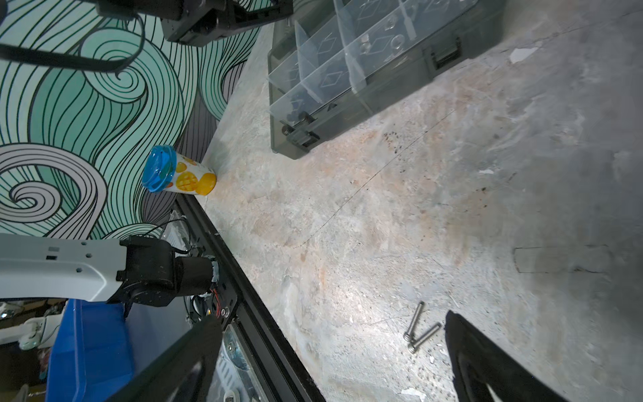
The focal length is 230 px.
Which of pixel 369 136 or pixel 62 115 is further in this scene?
pixel 62 115

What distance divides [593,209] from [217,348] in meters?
0.263

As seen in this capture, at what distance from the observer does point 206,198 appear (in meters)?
0.535

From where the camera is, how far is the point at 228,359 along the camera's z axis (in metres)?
0.357

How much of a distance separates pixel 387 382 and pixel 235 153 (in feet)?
1.533

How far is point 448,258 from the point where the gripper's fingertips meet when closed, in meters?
0.169

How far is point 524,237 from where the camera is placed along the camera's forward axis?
0.618 feet

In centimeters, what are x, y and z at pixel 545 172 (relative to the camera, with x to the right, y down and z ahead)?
(18.4, -2.1, 19.0)

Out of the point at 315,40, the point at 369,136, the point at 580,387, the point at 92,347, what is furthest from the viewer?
the point at 92,347

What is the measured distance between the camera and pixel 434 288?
219mm

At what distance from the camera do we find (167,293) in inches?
13.51

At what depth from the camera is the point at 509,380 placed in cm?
6.4

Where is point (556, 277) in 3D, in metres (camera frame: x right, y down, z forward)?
(0.176, 0.056, 0.173)

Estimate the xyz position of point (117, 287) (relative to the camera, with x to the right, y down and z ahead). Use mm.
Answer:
(-278, 110, 298)

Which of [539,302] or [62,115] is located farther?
[62,115]

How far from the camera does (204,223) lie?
1.663 feet

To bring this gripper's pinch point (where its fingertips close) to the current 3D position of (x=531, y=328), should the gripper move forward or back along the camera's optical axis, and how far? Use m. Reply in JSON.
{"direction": "forward", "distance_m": 0.079}

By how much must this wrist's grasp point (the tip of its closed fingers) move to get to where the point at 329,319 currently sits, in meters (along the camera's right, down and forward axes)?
(0.003, 0.087, 0.182)

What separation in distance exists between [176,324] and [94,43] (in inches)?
21.65

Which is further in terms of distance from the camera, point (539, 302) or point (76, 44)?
point (76, 44)

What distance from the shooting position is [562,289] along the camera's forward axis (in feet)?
0.556

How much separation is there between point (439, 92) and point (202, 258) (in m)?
0.449

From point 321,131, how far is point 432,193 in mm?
163

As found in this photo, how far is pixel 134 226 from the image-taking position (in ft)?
1.969

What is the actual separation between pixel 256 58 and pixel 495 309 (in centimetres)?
62.6

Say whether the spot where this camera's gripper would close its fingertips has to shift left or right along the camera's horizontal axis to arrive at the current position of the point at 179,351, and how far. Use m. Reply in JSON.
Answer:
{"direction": "left", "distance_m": 0.049}

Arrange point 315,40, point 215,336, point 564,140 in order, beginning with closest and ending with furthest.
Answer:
point 215,336 < point 564,140 < point 315,40
